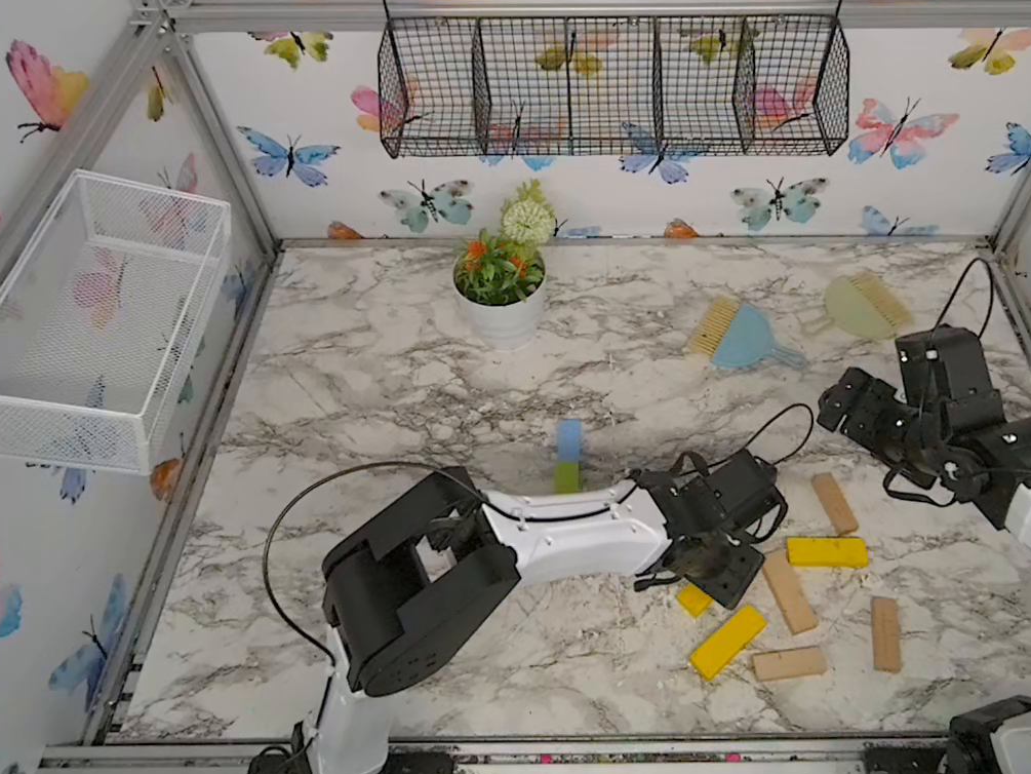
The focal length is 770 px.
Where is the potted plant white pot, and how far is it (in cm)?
(500, 278), 97.6 cm
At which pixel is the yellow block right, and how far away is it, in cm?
(802, 549), 90.8 cm
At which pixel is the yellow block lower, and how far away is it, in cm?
(727, 641), 84.4 cm
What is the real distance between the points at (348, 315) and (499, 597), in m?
0.752
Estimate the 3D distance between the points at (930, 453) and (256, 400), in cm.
85.5
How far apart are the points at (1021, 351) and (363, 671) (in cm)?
101.0
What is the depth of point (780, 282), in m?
1.187
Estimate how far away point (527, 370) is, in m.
1.082
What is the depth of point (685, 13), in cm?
94.0
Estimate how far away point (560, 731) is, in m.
0.796
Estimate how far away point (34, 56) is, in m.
0.786
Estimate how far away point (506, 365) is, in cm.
108.2
